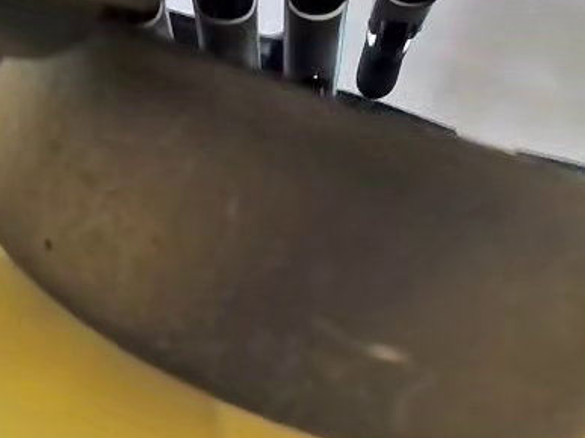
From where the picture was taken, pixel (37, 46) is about 67 mm away.
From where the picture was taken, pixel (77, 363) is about 134 mm away.
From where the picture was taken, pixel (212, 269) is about 89 mm away.
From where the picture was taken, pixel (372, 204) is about 79 mm away.
